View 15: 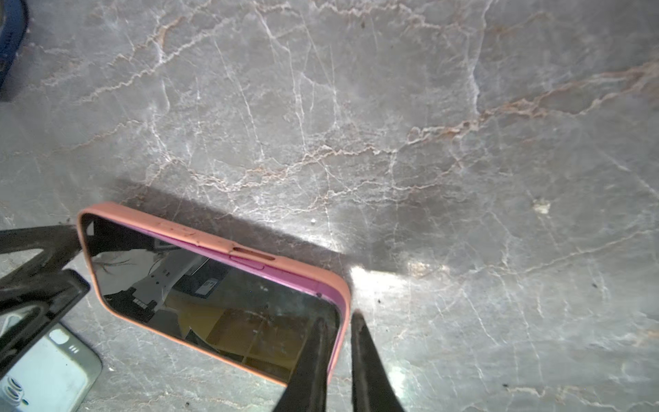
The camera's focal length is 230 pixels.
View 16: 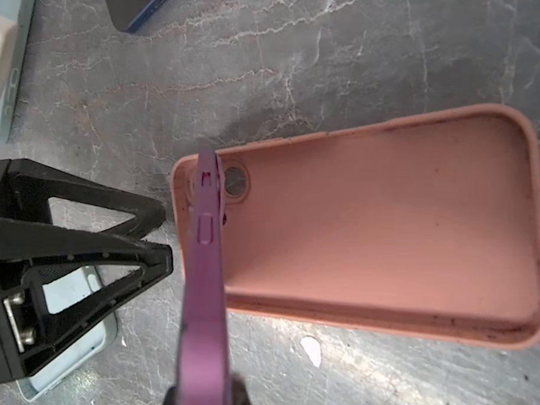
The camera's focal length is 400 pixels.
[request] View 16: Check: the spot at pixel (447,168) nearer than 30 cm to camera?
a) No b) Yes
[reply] b
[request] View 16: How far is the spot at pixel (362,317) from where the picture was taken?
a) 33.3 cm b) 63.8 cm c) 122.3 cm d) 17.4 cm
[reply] d
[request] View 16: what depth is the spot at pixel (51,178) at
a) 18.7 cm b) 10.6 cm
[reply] a
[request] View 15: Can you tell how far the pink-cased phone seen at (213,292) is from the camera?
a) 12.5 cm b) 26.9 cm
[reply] a
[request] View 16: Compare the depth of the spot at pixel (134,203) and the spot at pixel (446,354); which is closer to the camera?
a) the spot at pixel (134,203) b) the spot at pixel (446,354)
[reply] b
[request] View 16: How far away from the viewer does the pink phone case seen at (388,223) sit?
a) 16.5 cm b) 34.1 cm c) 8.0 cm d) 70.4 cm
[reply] a
